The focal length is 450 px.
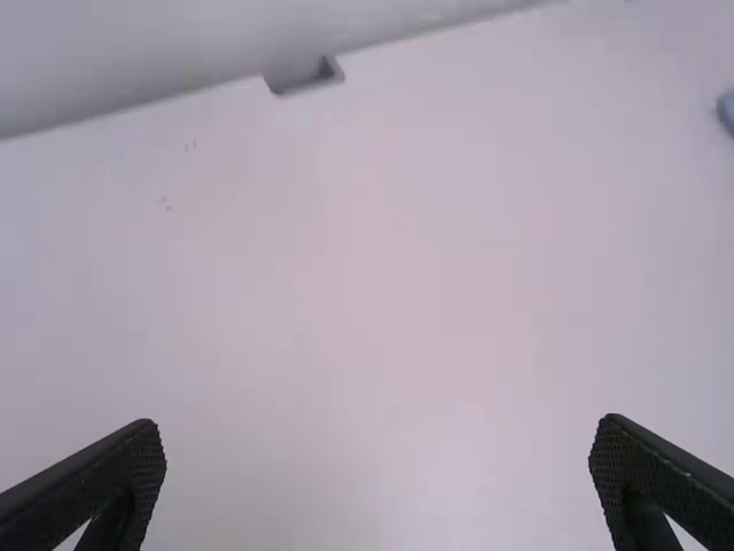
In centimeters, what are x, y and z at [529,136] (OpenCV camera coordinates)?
(13.2, -12.4, 38.6)

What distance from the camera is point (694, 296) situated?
337 millimetres

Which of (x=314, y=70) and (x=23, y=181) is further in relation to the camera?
(x=314, y=70)

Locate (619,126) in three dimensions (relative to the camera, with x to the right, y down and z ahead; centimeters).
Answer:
(22.2, -14.0, 40.6)

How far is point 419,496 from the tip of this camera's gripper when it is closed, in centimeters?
18.5

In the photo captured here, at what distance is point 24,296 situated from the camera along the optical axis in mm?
272

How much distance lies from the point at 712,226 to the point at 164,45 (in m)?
0.463

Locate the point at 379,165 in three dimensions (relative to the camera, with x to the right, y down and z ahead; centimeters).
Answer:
(0.2, -8.9, 35.0)

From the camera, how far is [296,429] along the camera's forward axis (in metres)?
0.261

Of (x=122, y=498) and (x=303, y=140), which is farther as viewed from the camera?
(x=303, y=140)

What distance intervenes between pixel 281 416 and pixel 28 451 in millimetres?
134

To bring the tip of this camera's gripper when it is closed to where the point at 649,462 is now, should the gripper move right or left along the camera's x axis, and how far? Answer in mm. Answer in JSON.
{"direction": "right", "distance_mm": 46}

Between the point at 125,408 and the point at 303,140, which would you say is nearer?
the point at 125,408

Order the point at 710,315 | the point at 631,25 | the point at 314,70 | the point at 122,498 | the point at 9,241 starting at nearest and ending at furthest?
1. the point at 122,498
2. the point at 9,241
3. the point at 710,315
4. the point at 314,70
5. the point at 631,25

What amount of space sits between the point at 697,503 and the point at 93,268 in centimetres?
32.1

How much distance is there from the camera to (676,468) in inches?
2.73

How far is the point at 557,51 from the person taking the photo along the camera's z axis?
441 millimetres

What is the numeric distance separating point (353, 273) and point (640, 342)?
0.684ft

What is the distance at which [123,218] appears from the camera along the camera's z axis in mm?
303

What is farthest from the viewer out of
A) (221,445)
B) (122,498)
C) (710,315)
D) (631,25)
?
(631,25)

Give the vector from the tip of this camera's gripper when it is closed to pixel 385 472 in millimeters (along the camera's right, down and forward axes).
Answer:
(5, 77, 163)

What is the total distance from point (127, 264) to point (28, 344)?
0.233ft

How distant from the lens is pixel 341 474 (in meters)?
0.254

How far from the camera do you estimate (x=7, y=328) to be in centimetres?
26.3

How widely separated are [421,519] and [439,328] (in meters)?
0.114

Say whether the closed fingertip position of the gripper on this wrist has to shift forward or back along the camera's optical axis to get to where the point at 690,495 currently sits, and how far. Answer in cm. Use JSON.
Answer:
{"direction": "back", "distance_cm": 2.9}

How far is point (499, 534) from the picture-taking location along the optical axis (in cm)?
25.2
